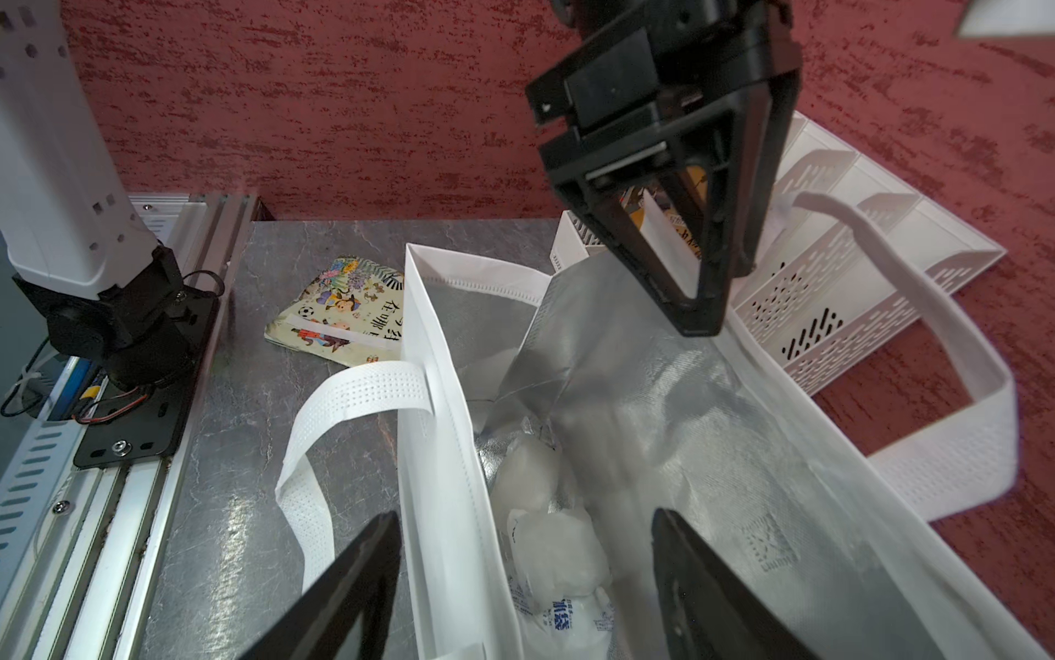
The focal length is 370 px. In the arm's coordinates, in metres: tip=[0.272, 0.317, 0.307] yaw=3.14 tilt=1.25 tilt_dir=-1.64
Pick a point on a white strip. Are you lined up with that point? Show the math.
White strip: pixel (382, 386)
Where the gripper would land, going straight down: (507, 562)
Gap right in the image ≈ -0.058 m
Gap up in the image ≈ 0.071 m
Image right, in the arm's axes = (cos(yaw), sin(yaw)) = (cos(3.14), sin(3.14)) = (-1.000, 0.002)
Image up, in the arm's axes = (-sin(yaw), cos(yaw)) = (-0.002, -1.000)
Move = gap right × image right + gap up × image up = -0.058 × (-1.000, 0.002) + 0.071 × (-0.002, -1.000) = (0.058, -0.071) m
Target = tip + move = (0.272, 0.317) + (0.058, -0.071) = (0.330, 0.246) m
Distance to move = √(0.058² + (-0.071)²) = 0.092 m
Lined up (within 0.02 m)? 0.092 ≥ 0.02, so no
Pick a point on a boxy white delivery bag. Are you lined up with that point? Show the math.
Boxy white delivery bag: pixel (676, 422)
Where the gripper would land, going straight down: (507, 562)
Gap right in the image ≈ 0.121 m
Gap up in the image ≈ 0.099 m
Image right, in the arm's axes = (cos(yaw), sin(yaw)) = (cos(3.14), sin(3.14)) = (-1.000, 0.002)
Image up, in the arm's axes = (-sin(yaw), cos(yaw)) = (-0.002, -1.000)
Move = gap right × image right + gap up × image up = 0.121 × (-1.000, 0.002) + 0.099 × (-0.002, -1.000) = (-0.121, -0.099) m
Target = tip + move = (0.272, 0.317) + (-0.121, -0.099) = (0.151, 0.218) m
Distance to move = √((-0.121)² + (-0.099)²) = 0.156 m
Lined up (within 0.02 m)? 0.156 ≥ 0.02, so no
